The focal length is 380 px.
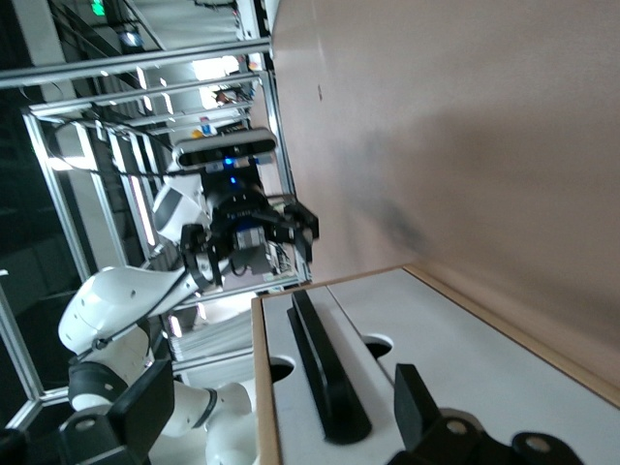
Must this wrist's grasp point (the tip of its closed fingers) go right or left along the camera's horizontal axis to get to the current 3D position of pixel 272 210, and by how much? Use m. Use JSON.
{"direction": "left", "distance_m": 0.034}

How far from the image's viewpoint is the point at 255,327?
364 mm

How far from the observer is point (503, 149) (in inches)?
10.26

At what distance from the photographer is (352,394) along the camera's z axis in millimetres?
233

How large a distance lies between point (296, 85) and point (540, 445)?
973mm

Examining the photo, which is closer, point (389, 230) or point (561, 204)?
point (561, 204)

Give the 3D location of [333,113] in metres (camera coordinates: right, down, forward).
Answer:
(0.039, -0.219, 0.682)

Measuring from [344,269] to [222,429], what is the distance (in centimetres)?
43.0

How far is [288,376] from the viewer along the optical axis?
275 millimetres

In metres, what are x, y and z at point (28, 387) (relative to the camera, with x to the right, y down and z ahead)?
(-1.056, 0.570, 1.383)

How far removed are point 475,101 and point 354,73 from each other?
28.4 centimetres

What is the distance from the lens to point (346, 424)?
0.213 metres

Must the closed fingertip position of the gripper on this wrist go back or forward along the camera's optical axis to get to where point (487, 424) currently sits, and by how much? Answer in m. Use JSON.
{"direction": "forward", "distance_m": 0.031}

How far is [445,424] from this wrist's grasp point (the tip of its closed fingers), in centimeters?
7.6

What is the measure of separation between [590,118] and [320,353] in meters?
0.201

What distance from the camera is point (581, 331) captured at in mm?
224

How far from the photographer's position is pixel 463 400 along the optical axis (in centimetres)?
21.6

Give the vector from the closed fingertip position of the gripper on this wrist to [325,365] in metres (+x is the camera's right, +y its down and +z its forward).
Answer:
(0.018, 0.021, 0.065)

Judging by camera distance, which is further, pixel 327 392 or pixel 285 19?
pixel 285 19

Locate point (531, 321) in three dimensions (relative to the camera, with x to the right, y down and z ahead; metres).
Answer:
(0.157, 0.063, 0.267)

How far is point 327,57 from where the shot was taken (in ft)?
2.098

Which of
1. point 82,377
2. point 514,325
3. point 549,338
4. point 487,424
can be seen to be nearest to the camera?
point 487,424

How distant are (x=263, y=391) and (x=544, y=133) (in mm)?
247

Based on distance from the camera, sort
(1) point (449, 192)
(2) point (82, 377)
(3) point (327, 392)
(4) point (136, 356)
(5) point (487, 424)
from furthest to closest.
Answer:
(4) point (136, 356)
(2) point (82, 377)
(1) point (449, 192)
(3) point (327, 392)
(5) point (487, 424)

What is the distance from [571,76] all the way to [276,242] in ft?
1.033

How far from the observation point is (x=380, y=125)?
474 mm

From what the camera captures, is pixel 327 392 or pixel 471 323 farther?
pixel 471 323
